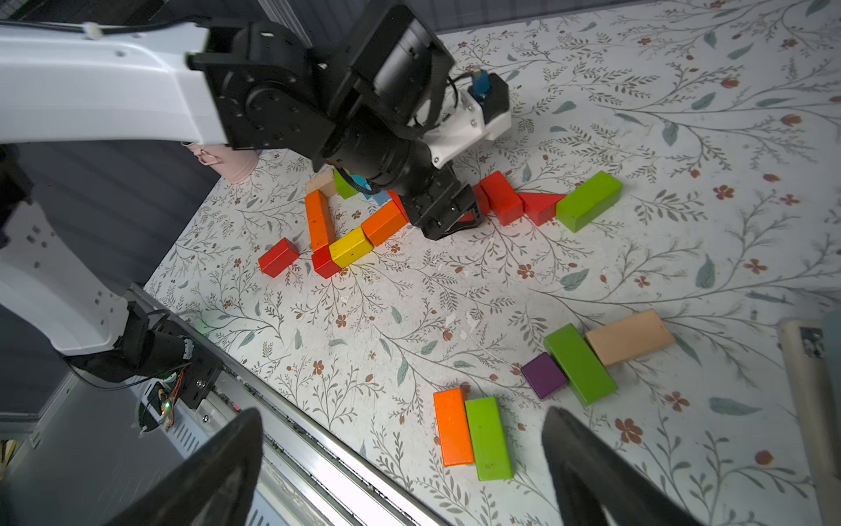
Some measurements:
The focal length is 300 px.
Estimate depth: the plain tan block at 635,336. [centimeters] ~25.9 cm
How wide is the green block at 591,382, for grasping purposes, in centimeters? ~3.1 cm
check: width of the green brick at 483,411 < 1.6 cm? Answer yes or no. no
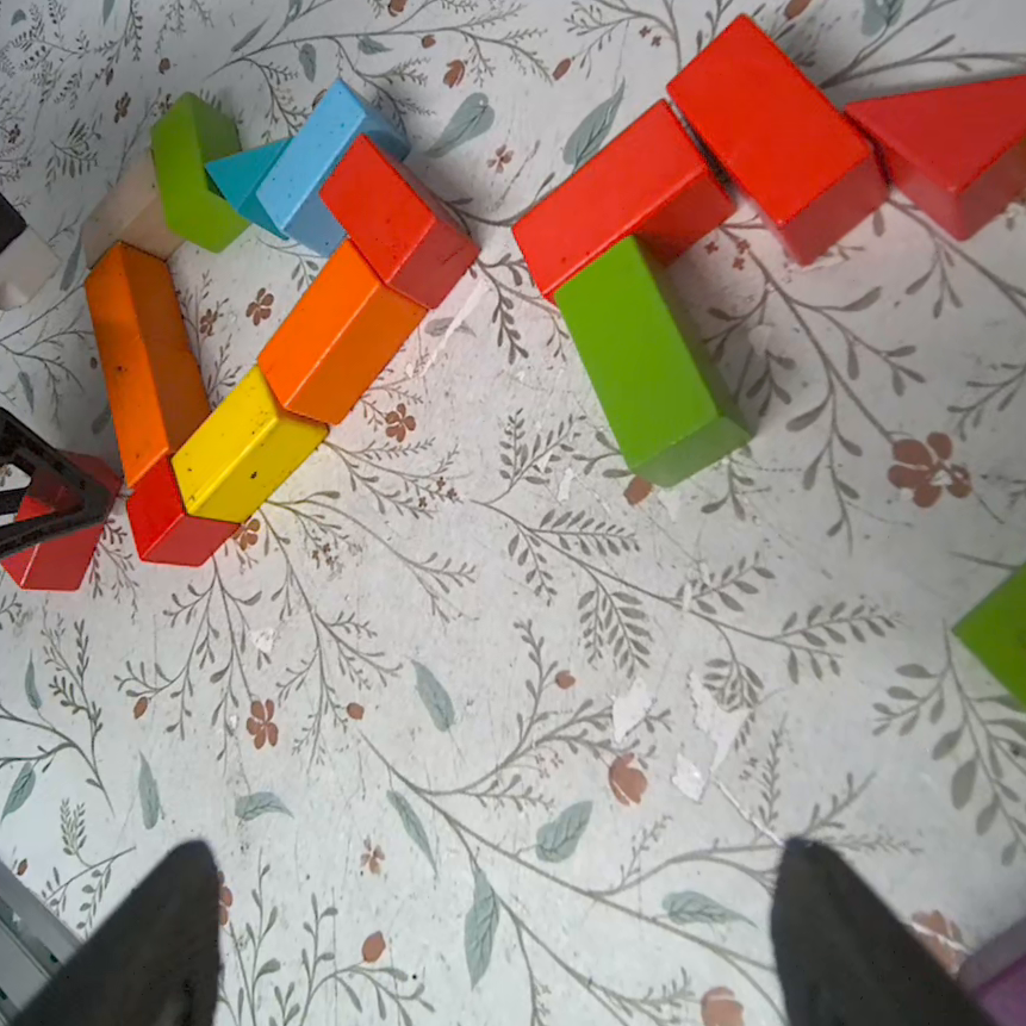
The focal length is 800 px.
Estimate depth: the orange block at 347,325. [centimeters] ~29.1 cm
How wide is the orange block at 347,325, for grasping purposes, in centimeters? ~3.9 cm
